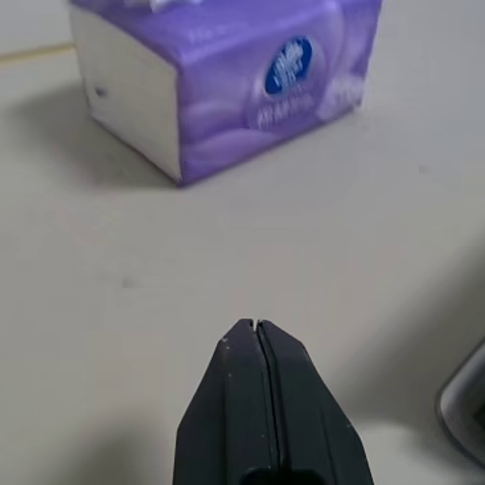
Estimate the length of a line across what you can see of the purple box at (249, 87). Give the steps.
Actual size ≈ 14.6 cm
Edge pixels: (86, 87), (362, 87)
Apparent size = 362 − 86 = 276 px
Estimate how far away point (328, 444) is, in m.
0.087
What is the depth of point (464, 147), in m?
0.262
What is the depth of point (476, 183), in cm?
24.3
